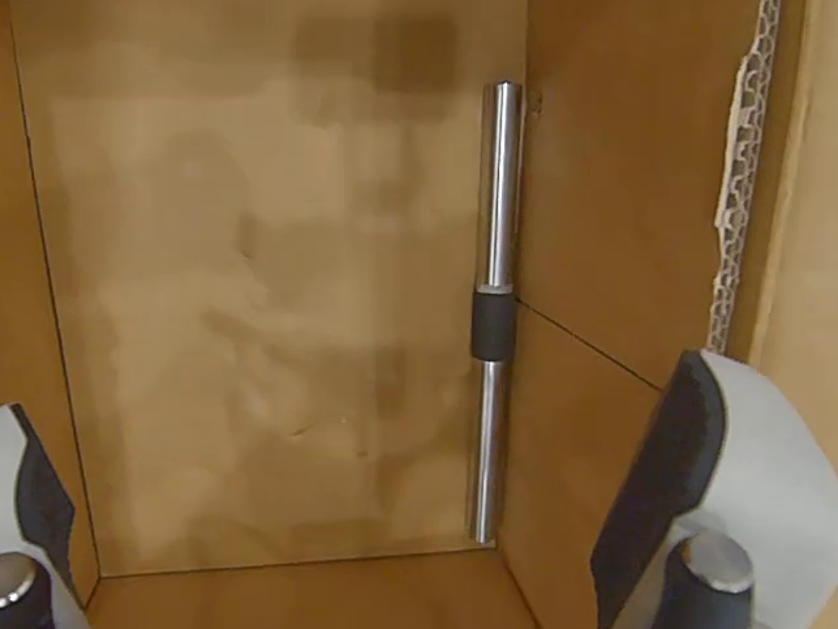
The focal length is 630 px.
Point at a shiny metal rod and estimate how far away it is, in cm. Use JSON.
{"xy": [501, 125], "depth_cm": 27.4}
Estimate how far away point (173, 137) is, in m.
0.275
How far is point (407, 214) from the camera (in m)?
0.293
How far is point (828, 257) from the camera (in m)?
0.144
